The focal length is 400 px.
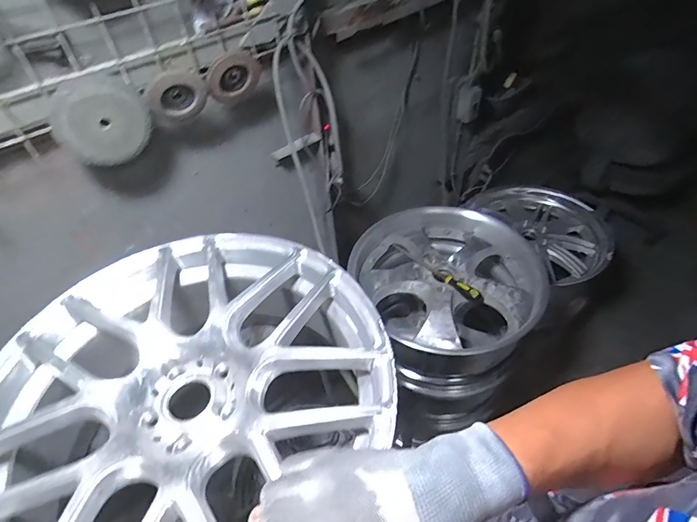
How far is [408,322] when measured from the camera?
1135 millimetres

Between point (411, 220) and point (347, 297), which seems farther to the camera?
point (411, 220)

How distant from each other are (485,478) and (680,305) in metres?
1.488

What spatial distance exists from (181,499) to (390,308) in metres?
0.921

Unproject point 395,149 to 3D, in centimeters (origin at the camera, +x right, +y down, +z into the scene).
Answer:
(13.3, -31.7, 113.5)

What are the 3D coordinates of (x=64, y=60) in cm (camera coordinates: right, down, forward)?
(-36.7, -26.0, 51.8)

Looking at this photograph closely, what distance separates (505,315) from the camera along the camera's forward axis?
92.4 centimetres

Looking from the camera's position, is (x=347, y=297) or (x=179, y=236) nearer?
(x=347, y=297)

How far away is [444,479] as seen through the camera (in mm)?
258

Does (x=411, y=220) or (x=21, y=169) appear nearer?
(x=21, y=169)

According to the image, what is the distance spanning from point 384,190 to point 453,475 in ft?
3.183

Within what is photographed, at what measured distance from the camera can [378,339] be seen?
510 millimetres

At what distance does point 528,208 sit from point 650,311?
56.0 cm

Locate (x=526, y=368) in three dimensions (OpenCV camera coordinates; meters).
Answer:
(0.679, 0.410, 1.530)

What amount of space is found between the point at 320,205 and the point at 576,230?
2.779 ft

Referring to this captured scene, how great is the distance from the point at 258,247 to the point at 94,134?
0.280 meters

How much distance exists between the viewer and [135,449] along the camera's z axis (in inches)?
18.52

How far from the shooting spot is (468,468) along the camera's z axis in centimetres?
26.4

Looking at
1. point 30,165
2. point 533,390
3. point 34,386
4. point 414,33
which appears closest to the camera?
point 34,386

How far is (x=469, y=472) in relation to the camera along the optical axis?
26.1cm

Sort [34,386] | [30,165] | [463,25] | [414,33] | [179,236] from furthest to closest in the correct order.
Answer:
[463,25], [414,33], [179,236], [30,165], [34,386]

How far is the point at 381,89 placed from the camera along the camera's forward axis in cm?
103.8

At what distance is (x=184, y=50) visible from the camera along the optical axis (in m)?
0.605
